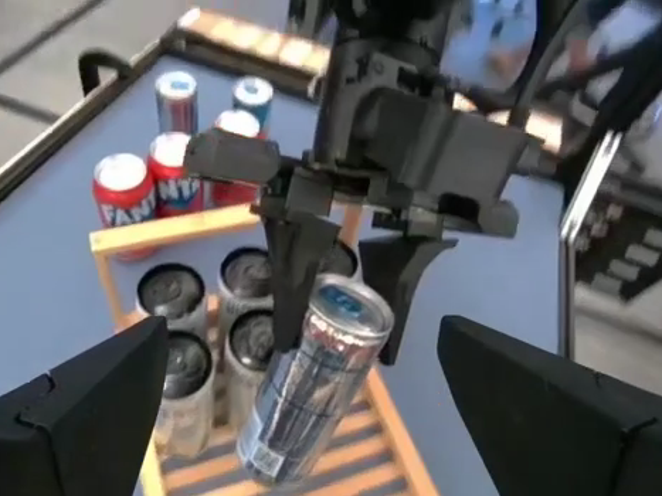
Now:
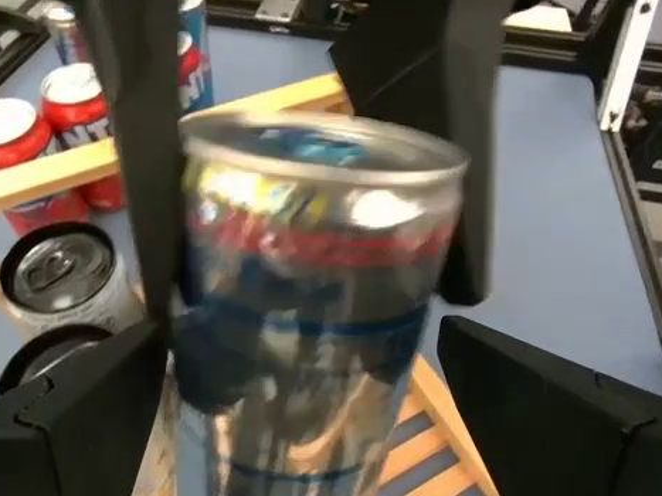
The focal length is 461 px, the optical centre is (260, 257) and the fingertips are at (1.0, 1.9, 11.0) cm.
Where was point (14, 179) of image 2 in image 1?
[145, 230]
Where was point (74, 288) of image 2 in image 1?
[179, 306]
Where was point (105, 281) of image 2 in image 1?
[197, 305]
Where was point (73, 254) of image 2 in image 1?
[180, 285]
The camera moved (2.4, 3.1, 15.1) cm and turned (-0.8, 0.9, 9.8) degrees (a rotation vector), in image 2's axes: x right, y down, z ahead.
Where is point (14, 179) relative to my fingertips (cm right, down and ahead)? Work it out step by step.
Same point in image 1: (145, 230)
Lens distortion: small
Corrected for the turn = (145, 230) rotated by (0.8, -0.9, -9.8) degrees = (134, 244)
Parallax in x = 134 − 14 = 120 px
Pixels from centre = 134 − 260 = -126 px
Depth = (focal length × move right − pixels from centre × move ahead) / parallax = (461 × 2.4 − (-126) × 15.1) / 120 = (1106.4 − (-1902.6)) / 120 = 3009 / 120 = 25.1 cm
Right of the camera = (x − centre x) × depth / focal length = (14 − 260) × 25.1 / 461 = -13.4 cm
Down from the camera = (y − centre y) × depth / focal length = (179 − 257) × 25.1 / 461 = -4.2 cm
From the fingertips = (right, down, depth) − fingertips = (-13.4, -4.2, 25.1) − (1.0, 1.9, 11.0) = (-14.4, -6.1, 14.1) cm
Between the fingers? no
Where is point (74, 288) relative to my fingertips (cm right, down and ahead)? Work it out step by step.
Same point in image 1: (179, 306)
Lens distortion: small
Corrected for the turn = (179, 306) rotated by (0.8, -0.9, -9.8) degrees = (181, 313)
Parallax in x = 181 − 74 = 107 px
Pixels from centre = 181 − 260 = -79 px
Depth = (focal length × move right − pixels from centre × move ahead) / parallax = (461 × 2.4 − (-79) × 15.1) / 107 = (1106.4 − (-1192.9)) / 107 = 2299.3 / 107 = 21.5 cm
Right of the camera = (x − centre x) × depth / focal length = (74 − 260) × 21.5 / 461 = -8.7 cm
Down from the camera = (y − centre y) × depth / focal length = (288 − 257) × 21.5 / 461 = 1.4 cm
From the fingertips = (right, down, depth) − fingertips = (-8.7, 1.4, 21.5) − (1.0, 1.9, 11.0) = (-9.7, -0.5, 10.5) cm
Between the fingers? no
